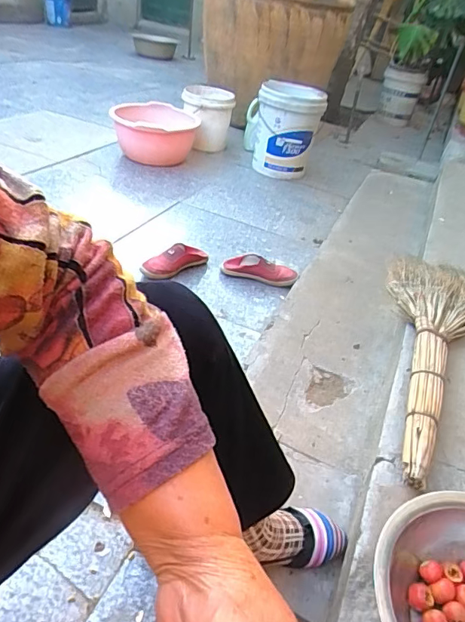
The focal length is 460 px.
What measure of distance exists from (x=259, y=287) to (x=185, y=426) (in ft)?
3.88

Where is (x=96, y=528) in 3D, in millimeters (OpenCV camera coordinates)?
(-224, 359, 752)

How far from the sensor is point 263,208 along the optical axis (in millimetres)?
2028

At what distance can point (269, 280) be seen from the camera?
1455 mm

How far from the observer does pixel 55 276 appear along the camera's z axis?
0.28 metres

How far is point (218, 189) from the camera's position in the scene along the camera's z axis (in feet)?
6.93

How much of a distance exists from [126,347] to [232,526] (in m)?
0.12

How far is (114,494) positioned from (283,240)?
1.60 metres

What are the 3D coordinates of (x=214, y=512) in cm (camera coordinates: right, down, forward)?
(-1.0, 11.6, 26.2)

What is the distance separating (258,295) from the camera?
143.4cm

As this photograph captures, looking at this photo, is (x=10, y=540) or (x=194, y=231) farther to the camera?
(x=194, y=231)

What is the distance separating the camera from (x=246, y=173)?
2.41 m

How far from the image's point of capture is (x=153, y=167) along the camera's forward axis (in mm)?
2210

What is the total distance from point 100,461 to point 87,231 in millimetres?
150

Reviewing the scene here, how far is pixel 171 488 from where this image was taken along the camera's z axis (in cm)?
26.4

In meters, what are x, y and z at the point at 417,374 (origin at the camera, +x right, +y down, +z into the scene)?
(0.343, 0.116, 0.841)

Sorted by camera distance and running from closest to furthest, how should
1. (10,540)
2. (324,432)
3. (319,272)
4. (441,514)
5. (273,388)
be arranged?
1. (10,540)
2. (441,514)
3. (324,432)
4. (273,388)
5. (319,272)

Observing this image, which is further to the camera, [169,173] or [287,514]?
[169,173]

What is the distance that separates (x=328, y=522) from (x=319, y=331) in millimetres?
556

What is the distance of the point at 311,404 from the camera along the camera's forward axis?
0.96 metres

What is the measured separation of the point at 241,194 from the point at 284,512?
1.66 metres

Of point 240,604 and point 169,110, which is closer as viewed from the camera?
point 240,604

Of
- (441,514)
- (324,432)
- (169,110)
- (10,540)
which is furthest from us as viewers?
(169,110)
